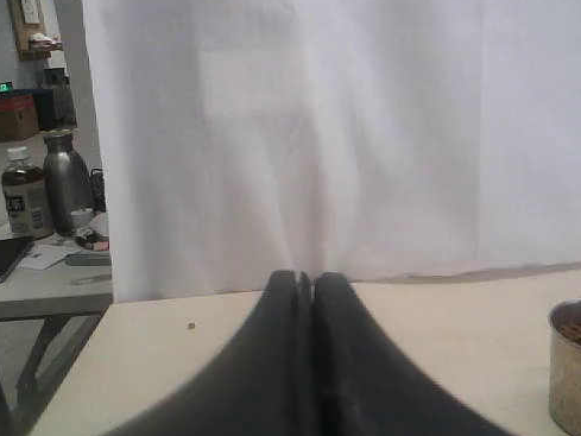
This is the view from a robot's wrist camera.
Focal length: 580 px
the spot at (259, 49) depth: 25 inches
the spot at (195, 265) depth: 28 inches
the side table at (10, 285) depth: 33 inches
the spot at (33, 223) depth: 40 inches
the spot at (158, 23) depth: 24 inches
the spot at (342, 288) depth: 4 inches
